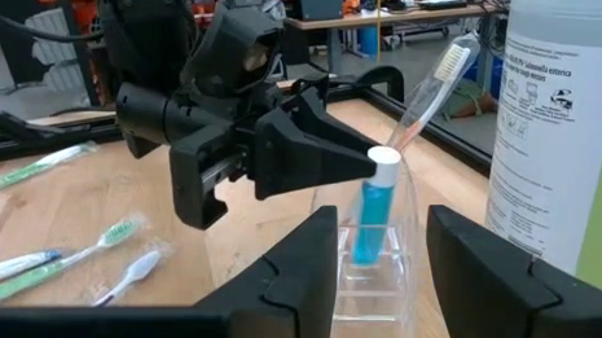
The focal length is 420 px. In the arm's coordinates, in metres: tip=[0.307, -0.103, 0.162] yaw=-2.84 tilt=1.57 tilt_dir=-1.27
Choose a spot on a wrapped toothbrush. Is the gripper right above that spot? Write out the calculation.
Wrapped toothbrush: pixel (434, 90)
Where the gripper would land: below the image
Error right in the image ≈ 0.062 m
Error up in the image ≈ 0.228 m
Image right, in the arm's axes = (cos(yaw), sin(yaw)) = (cos(-2.84), sin(-2.84)) = (-0.955, -0.297)
Image up, in the arm's axes = (-sin(yaw), cos(yaw)) = (0.297, -0.955)
Move = error right × image right + error up × image up = 0.062 × (-0.955, -0.297) + 0.228 × (0.297, -0.955) = (0.009, -0.236) m
Goal = tip + move = (0.307, -0.103) + (0.009, -0.236) = (0.316, -0.339) m
Distance to move = √(0.009² + (-0.236)²) = 0.236 m
Lined up (within 0.02 m)? 0.236 ≥ 0.02, so no
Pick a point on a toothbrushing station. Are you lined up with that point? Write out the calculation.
Toothbrushing station: pixel (370, 302)
Where the gripper would land: below the image
Error right in the image ≈ 0.002 m
Error up in the image ≈ 0.145 m
Image right, in the arm's axes = (cos(yaw), sin(yaw)) = (cos(-2.84), sin(-2.84)) = (-0.955, -0.297)
Image up, in the arm's axes = (-sin(yaw), cos(yaw)) = (0.297, -0.955)
Move = error right × image right + error up × image up = 0.002 × (-0.955, -0.297) + 0.145 × (0.297, -0.955) = (0.041, -0.139) m
Goal = tip + move = (0.307, -0.103) + (0.041, -0.139) = (0.348, -0.242) m
Distance to move = √(0.041² + (-0.139)²) = 0.145 m
Lined up (within 0.02 m)? 0.145 ≥ 0.02, so no
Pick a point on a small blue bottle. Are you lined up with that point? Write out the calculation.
Small blue bottle: pixel (376, 211)
Where the gripper would land: below the image
Error right in the image ≈ 0.009 m
Error up in the image ≈ 0.160 m
Image right, in the arm's axes = (cos(yaw), sin(yaw)) = (cos(-2.84), sin(-2.84)) = (-0.955, -0.297)
Image up, in the arm's axes = (-sin(yaw), cos(yaw)) = (0.297, -0.955)
Move = error right × image right + error up × image up = 0.009 × (-0.955, -0.297) + 0.160 × (0.297, -0.955) = (0.039, -0.155) m
Goal = tip + move = (0.307, -0.103) + (0.039, -0.155) = (0.346, -0.258) m
Distance to move = √(0.039² + (-0.155)²) = 0.160 m
Lined up (within 0.02 m)? 0.160 ≥ 0.02, so no
